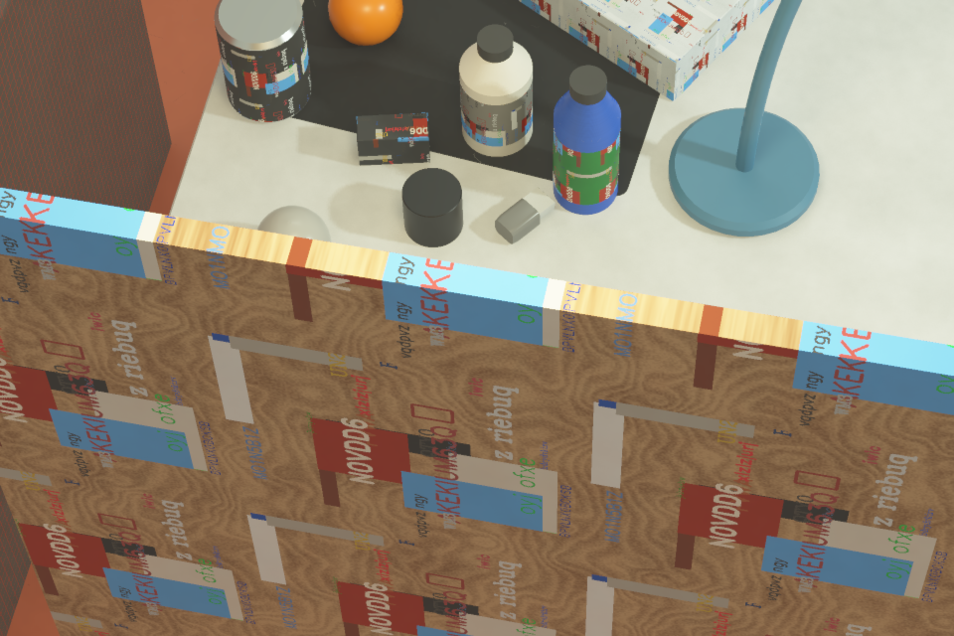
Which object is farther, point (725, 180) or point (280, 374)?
point (725, 180)

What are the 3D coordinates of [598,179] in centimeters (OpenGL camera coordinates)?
(10.0, 11.4, -206.3)

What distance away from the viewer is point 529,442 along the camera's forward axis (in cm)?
159.1

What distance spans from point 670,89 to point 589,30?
0.296 ft

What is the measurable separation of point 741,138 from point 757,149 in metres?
0.049

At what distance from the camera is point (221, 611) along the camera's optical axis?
1.925 m

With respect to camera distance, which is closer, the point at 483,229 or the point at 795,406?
the point at 795,406

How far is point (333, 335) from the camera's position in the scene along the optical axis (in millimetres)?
1527

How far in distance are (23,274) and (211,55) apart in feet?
5.677

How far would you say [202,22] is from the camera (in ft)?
10.737

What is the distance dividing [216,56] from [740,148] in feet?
4.281

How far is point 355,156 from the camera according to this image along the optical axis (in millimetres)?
2143

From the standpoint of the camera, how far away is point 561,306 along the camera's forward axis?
4.751 feet

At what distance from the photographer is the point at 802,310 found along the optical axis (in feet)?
6.731

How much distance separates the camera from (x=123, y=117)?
2938 mm

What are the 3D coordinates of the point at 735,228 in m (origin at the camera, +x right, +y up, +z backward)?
(0.215, 0.075, -2.078)

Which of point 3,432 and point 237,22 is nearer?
point 3,432
